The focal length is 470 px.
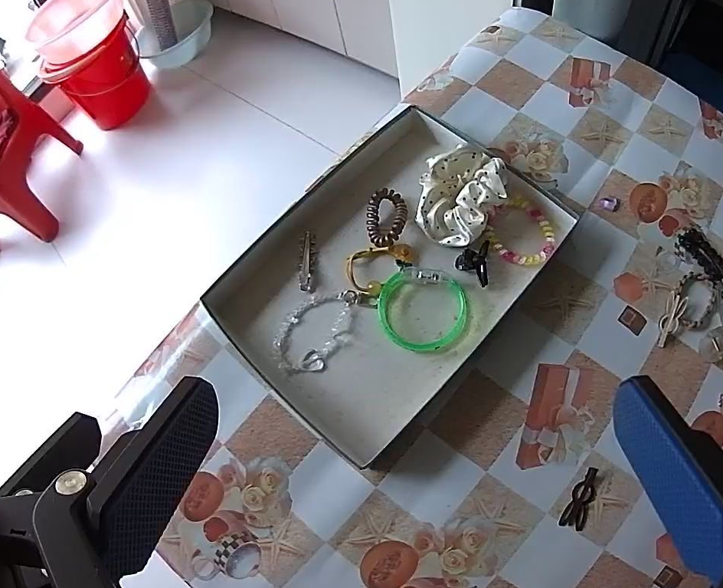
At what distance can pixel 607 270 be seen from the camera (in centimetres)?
40.5

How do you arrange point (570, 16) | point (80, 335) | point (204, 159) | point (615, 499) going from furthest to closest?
point (204, 159), point (80, 335), point (570, 16), point (615, 499)

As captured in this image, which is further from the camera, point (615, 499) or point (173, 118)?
point (173, 118)

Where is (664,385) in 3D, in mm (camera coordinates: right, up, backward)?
(268, -90, -356)

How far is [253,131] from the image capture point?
50.81 inches

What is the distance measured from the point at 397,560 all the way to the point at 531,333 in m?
0.229

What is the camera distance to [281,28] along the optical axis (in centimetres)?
133.5

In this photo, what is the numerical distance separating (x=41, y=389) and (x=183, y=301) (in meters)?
0.553

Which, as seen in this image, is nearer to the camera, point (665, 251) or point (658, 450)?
point (658, 450)

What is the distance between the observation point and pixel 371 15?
101.0 cm

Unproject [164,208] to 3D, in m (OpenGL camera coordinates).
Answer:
(-0.569, 0.232, -1.255)

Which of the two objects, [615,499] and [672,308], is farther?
[672,308]

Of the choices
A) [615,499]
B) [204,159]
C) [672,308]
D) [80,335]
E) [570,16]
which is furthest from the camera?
[204,159]

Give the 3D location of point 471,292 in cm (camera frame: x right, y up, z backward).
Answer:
(9.9, 0.1, -41.8)

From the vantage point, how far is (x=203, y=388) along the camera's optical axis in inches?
4.47

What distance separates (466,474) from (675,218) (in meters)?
0.333

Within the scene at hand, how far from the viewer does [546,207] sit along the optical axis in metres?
0.419

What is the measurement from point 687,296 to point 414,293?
0.883ft

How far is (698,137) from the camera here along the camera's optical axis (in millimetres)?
437

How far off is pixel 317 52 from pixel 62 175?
0.995 meters

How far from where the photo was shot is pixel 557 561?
1.062ft

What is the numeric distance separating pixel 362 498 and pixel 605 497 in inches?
8.09

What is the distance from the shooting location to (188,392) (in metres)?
0.109
